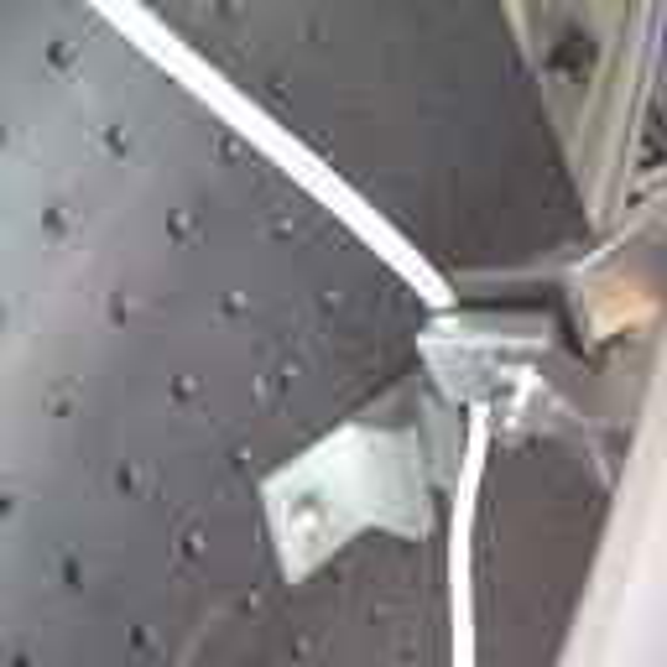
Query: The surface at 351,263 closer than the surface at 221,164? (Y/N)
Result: N
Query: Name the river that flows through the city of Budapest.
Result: the Danube
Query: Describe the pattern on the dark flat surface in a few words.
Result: evenly spaced rows of small holes
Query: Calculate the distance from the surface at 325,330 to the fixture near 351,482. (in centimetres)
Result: Best guess: 4.0 centimetres.
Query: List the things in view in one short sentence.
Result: A white cable, silver metal brackets and fittings, bolts, and a dark perforated board are in view.
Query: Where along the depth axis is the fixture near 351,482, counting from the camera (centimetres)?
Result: Maybe 18.9 centimetres.
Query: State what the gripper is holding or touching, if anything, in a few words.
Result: no gripper clearly visible holding anything
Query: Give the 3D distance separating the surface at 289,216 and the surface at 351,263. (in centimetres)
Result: ~2.8 centimetres
